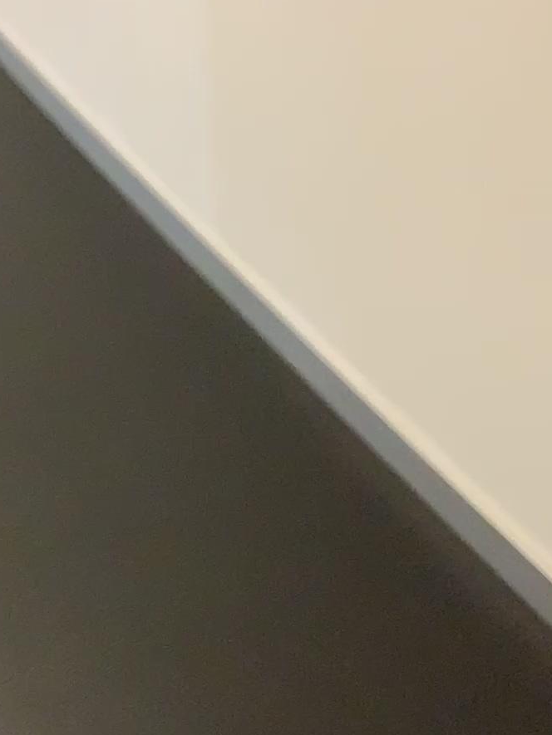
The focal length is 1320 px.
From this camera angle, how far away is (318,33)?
1.54 m

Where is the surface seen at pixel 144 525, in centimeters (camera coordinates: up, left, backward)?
(-21, 18, -175)

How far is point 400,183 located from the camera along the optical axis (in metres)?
1.52

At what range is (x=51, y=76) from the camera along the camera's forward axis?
2.48 metres

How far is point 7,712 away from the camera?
155 centimetres

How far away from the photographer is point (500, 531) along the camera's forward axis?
1625 mm

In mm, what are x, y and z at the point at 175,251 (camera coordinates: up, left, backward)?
(191, 165, -2174)

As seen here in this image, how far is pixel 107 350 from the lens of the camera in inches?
79.0

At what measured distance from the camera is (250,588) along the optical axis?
1668 mm

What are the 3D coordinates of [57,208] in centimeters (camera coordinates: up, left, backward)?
(28, 38, -229)

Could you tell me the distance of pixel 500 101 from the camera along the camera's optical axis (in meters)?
1.30

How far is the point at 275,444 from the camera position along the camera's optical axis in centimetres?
185
